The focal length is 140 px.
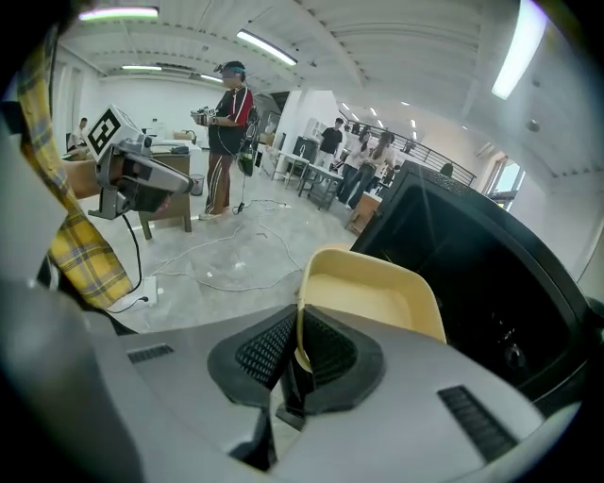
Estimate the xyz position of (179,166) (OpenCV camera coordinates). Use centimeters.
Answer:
(-94.3, -54.6, 82.6)

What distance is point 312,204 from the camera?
10.183 feet

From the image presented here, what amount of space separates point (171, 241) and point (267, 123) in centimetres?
479.3

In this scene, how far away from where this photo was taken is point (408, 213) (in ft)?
0.73

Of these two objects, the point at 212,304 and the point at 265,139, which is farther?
the point at 265,139

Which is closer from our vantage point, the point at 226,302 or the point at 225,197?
the point at 226,302

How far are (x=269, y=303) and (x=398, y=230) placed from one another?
1.01 metres

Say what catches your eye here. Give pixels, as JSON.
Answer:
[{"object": "container", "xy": [373, 293]}]

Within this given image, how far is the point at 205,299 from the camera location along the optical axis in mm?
828

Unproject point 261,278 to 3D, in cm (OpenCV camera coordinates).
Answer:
(-34.8, 34.7, 115.8)

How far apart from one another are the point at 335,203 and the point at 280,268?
2426 millimetres

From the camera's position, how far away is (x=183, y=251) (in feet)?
3.35

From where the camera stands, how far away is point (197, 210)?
1.50m

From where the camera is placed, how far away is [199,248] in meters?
1.12

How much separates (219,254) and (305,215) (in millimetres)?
1608

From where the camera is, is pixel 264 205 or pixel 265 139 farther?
pixel 265 139

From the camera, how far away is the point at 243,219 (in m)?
1.74

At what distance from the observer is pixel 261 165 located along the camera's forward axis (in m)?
3.57
